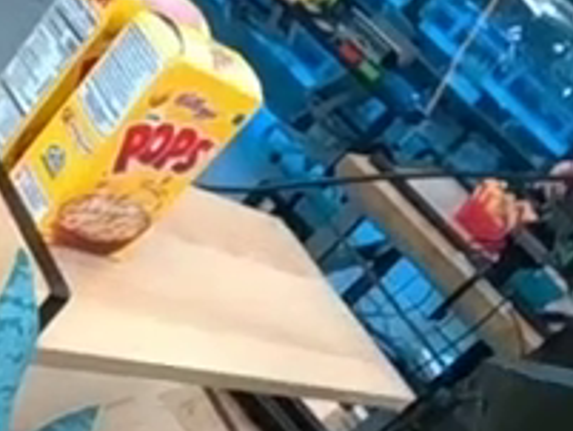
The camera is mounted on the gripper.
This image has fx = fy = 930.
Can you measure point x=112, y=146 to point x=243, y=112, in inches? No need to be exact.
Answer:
around 3 in
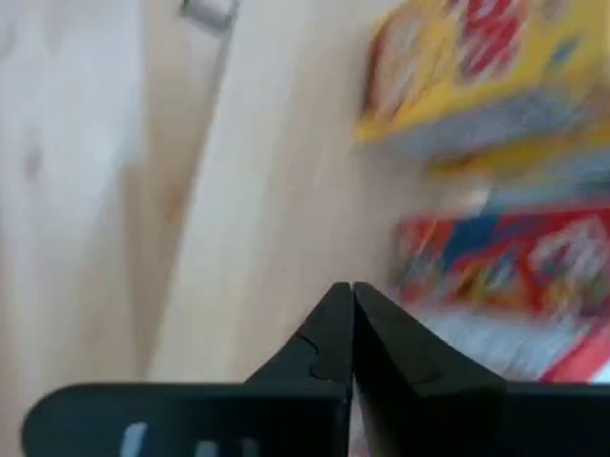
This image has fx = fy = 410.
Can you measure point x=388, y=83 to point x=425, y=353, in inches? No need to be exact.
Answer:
around 7 in
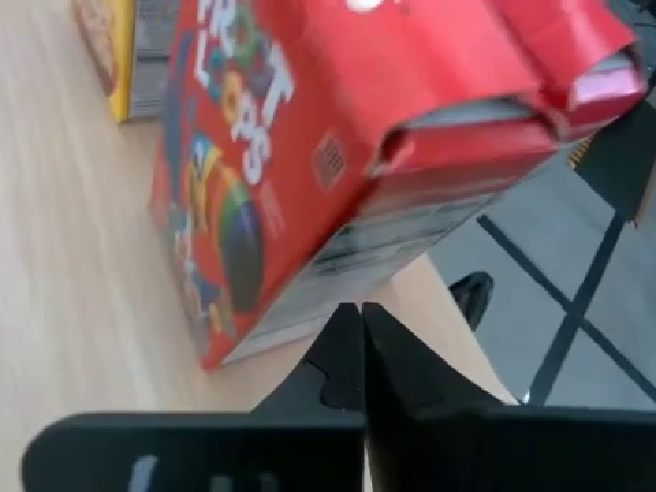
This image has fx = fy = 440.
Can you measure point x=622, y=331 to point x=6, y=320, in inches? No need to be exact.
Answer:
around 70 in
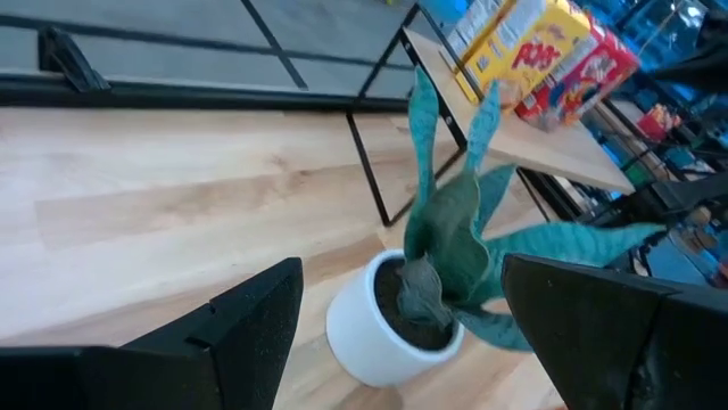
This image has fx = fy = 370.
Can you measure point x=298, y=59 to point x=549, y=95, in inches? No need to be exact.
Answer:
around 80 in
